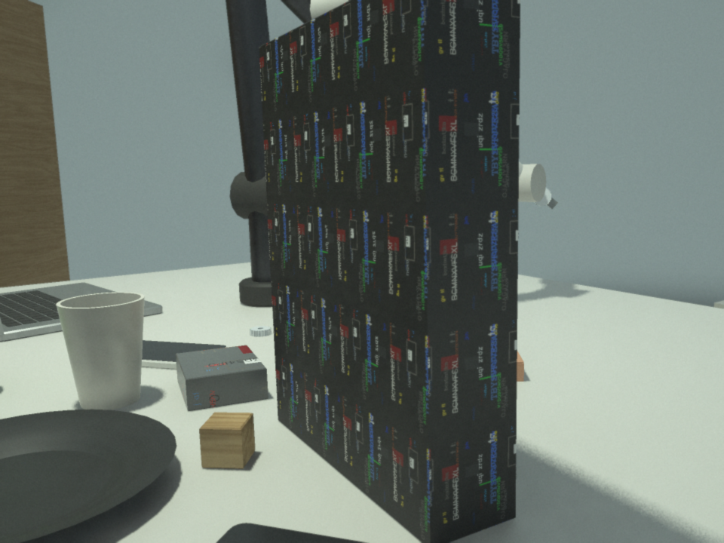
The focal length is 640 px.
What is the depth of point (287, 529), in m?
0.347
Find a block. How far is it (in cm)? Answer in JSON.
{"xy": [227, 440], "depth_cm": 43.5}
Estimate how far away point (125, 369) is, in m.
0.557
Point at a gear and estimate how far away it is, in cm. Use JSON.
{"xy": [260, 331], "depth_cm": 79.2}
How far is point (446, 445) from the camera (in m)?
0.335
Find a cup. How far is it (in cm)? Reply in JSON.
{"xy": [105, 347], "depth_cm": 54.2}
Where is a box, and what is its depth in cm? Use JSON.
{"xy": [221, 377], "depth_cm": 55.4}
